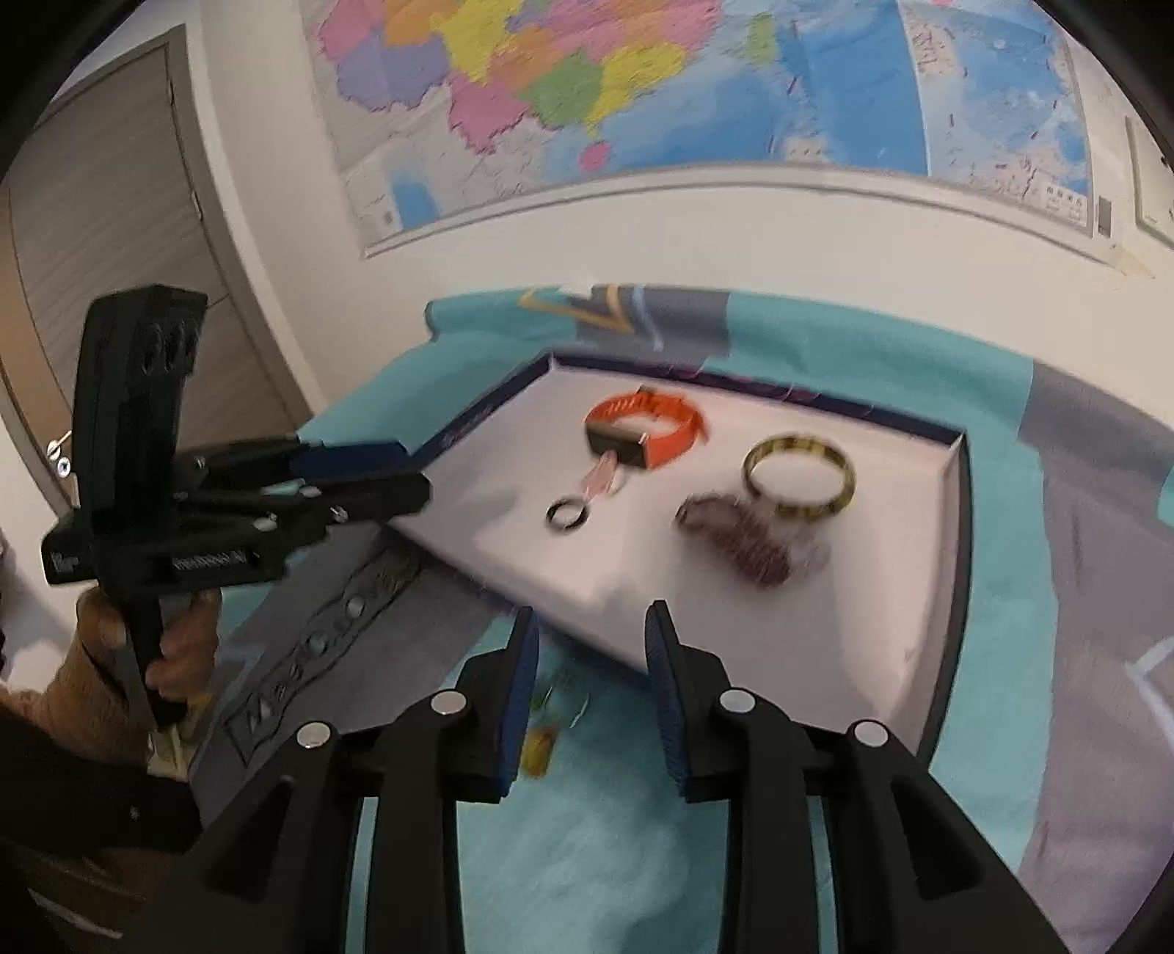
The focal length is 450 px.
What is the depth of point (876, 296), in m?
0.258
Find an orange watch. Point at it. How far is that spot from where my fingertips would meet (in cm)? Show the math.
Where the fingertips would meet: at (592, 631), depth ≈ 12.9 cm
Orange watch: at (637, 448), depth ≈ 24.2 cm
Forward = object depth - fingertip depth = 24.2 - 12.9 = 11.3 cm
Right of the fingertips ≈ 2.6 cm
Down from the fingertips ≈ -6.8 cm
Distance = sqrt(forward^2 + right^2 + down^2) = sqrt(11.3^2 + 2.6^2 + (-6.8)^2) = 13.4 cm
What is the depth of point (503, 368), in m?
0.414
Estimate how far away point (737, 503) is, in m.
0.204
